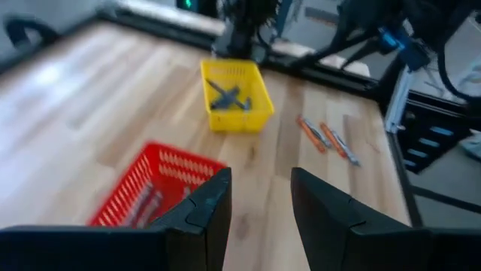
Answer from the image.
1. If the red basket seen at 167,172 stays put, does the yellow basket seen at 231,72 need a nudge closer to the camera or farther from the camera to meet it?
closer
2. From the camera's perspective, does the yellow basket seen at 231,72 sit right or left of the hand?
left
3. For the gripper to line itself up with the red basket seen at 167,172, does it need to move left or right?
left
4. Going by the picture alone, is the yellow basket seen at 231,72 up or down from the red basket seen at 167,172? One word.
up
